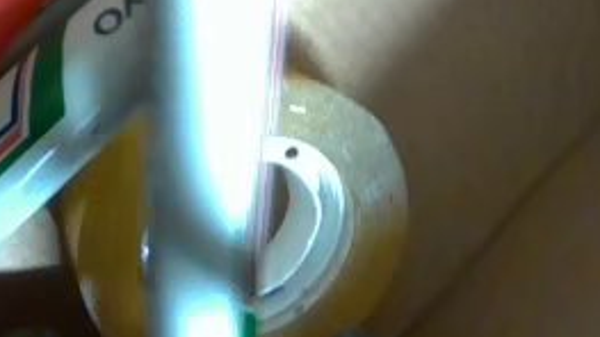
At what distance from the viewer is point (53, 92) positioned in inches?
3.32

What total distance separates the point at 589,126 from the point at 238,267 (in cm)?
11.1

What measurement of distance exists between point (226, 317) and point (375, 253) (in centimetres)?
5.4

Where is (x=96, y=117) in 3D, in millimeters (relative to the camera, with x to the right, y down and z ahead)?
(-24, -6, 86)

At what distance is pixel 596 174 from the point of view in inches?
6.25

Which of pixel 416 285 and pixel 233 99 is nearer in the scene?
pixel 233 99

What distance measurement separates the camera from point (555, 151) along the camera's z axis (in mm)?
164

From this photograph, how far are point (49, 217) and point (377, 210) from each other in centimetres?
5.4

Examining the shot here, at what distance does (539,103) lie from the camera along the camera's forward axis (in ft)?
0.518

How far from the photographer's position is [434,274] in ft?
0.525

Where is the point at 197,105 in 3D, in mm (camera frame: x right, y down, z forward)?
(-10, -6, 70)

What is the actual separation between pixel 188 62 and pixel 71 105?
23 millimetres

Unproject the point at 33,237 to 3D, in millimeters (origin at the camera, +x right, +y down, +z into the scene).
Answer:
(-44, 12, 119)

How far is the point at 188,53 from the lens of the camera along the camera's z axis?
68 millimetres

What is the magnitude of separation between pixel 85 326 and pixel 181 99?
73mm

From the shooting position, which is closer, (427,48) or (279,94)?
(279,94)

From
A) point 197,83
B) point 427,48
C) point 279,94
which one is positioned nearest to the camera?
point 197,83

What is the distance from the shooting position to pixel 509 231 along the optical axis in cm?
16.3

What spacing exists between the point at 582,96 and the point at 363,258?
0.065 meters

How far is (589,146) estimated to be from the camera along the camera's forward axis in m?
0.164

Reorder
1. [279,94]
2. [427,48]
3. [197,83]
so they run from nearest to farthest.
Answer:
1. [197,83]
2. [279,94]
3. [427,48]

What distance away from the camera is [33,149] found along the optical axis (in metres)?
0.084

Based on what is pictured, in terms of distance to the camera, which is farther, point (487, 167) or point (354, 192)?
point (487, 167)
